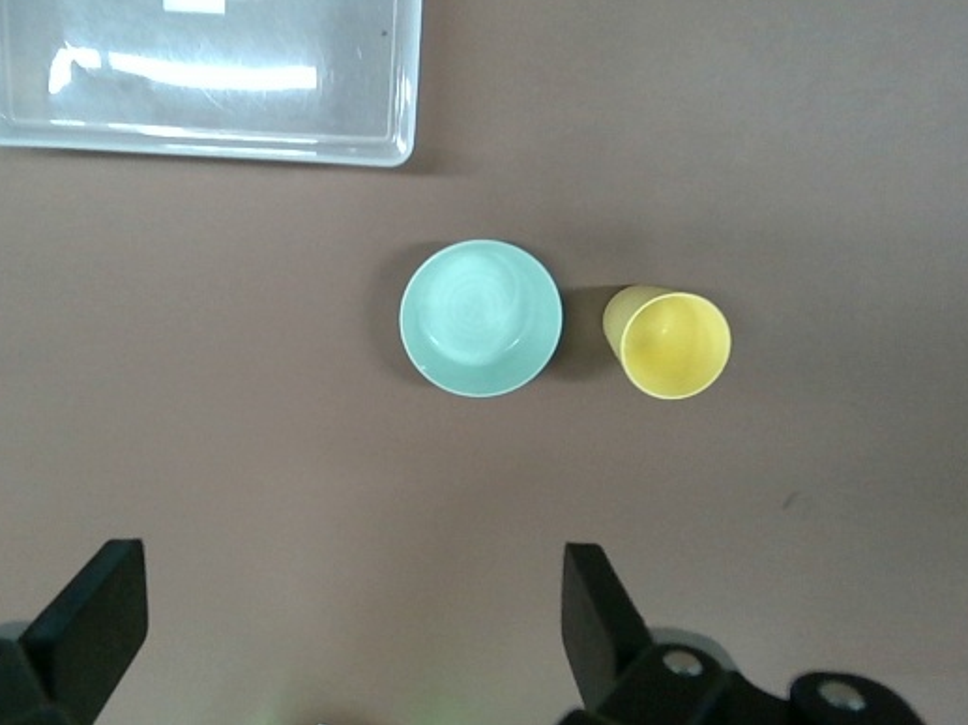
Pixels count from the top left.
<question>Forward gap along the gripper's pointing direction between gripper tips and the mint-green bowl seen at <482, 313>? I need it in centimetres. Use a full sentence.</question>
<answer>To be level with the mint-green bowl seen at <482, 313>, the gripper must still advance 42.1 cm.</answer>
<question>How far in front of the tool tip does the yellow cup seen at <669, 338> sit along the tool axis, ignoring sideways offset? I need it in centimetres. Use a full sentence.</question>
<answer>Moving straight along its axis, the tool tip reaches the level of the yellow cup seen at <669, 338> after 39.0 cm.</answer>
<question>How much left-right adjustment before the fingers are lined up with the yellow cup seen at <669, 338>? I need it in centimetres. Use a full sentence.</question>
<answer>Measured sideways from the fingers, the position of the yellow cup seen at <669, 338> is 21.5 cm right.</answer>
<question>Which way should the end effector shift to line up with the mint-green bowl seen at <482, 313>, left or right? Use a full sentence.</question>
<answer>In the photo, the mint-green bowl seen at <482, 313> is found to the right of the gripper.</answer>
